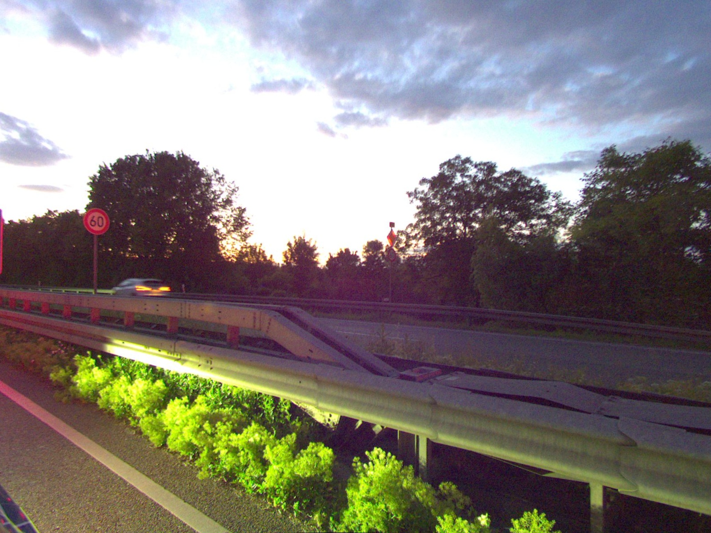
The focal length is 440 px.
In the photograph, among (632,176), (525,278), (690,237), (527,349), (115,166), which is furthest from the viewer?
(115,166)

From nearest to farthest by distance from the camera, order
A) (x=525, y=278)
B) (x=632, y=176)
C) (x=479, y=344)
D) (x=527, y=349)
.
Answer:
(x=527, y=349), (x=479, y=344), (x=632, y=176), (x=525, y=278)

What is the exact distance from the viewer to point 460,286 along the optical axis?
33.8 metres

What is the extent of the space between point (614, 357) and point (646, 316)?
23.8 ft

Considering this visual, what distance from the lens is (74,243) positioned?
4407 centimetres

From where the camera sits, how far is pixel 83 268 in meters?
45.7

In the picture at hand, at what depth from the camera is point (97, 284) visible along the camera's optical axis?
44.3 meters

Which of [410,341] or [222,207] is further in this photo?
[222,207]

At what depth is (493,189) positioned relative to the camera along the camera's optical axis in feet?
118

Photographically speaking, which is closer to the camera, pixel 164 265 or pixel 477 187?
pixel 477 187

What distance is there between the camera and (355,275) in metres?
39.4

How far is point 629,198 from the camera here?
1591 cm

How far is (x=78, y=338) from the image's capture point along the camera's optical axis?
21.0 feet

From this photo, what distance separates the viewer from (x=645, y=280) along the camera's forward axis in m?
15.5

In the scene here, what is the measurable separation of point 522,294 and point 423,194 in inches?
751

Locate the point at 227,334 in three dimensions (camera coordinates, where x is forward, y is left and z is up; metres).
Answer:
(7.76, 2.26, -1.17)

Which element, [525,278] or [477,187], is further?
[477,187]

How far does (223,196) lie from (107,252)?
12132mm

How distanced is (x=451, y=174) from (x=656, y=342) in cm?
2328

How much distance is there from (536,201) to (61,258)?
49.9 m

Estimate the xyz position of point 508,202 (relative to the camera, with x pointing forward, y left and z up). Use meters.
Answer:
(32.65, -11.08, 4.55)

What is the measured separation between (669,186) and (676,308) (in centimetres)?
450

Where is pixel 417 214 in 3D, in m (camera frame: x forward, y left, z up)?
(35.17, -4.86, 4.00)
